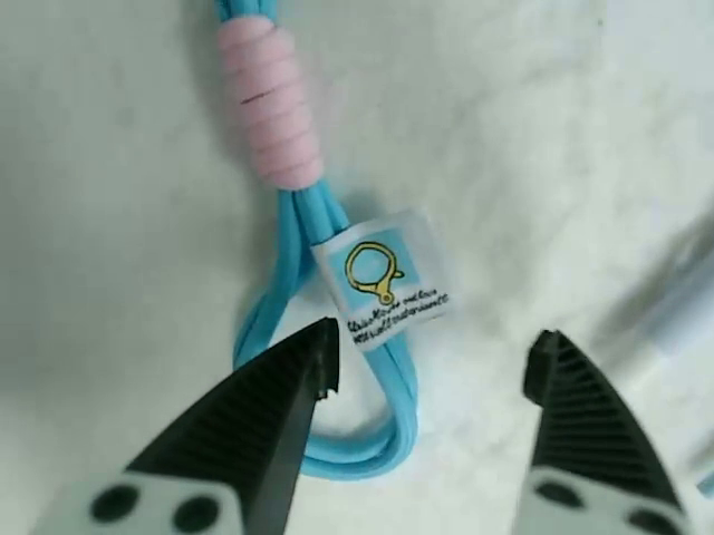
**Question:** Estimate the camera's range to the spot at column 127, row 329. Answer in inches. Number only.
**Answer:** 5.2

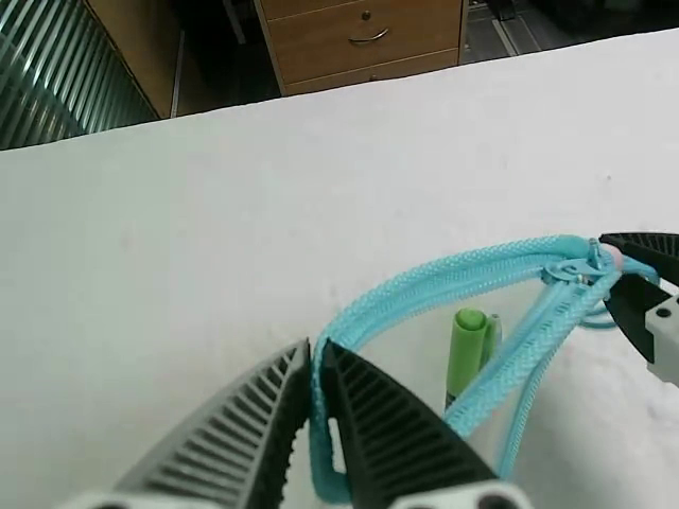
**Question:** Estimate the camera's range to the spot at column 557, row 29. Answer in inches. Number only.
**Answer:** 60.0

